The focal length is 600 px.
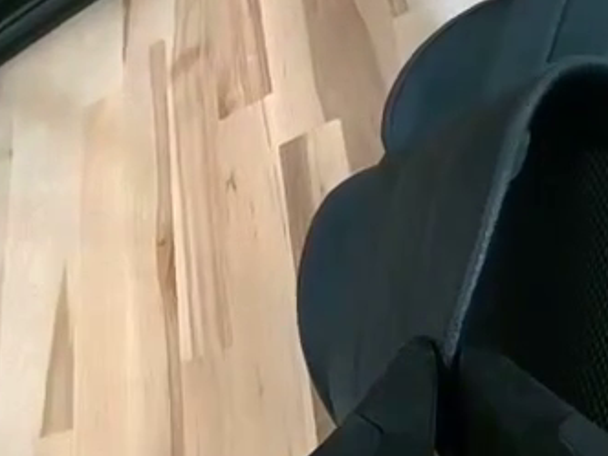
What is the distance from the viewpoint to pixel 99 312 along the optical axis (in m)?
0.420

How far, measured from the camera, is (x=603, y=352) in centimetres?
12.7

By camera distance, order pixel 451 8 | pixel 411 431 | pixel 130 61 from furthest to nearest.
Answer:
1. pixel 130 61
2. pixel 451 8
3. pixel 411 431

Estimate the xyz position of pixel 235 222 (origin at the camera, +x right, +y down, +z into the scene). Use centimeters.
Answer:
(-4.0, -0.3, 37.4)

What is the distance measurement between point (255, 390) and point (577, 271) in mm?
227

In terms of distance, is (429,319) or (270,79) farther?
(270,79)

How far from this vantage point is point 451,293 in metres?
0.101

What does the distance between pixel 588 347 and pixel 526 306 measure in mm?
17

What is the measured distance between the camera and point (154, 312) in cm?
39.0

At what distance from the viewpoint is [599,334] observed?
0.421 ft

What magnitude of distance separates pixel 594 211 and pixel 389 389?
0.284 feet

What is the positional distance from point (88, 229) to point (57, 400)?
12.0 centimetres

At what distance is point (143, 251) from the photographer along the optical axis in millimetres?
413

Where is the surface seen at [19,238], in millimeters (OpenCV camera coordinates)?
(-220, 10, 501)

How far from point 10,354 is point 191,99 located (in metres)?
0.229

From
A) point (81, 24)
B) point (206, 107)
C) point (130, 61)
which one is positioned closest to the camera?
point (206, 107)

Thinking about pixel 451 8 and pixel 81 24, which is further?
pixel 81 24

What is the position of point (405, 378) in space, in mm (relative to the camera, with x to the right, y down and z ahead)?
(15, 22, 84)

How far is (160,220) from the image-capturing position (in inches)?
16.28

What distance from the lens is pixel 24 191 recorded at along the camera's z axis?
1.693ft

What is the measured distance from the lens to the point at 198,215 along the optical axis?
394 millimetres

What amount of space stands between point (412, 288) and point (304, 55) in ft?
0.960

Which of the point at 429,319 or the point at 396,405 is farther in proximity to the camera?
the point at 429,319
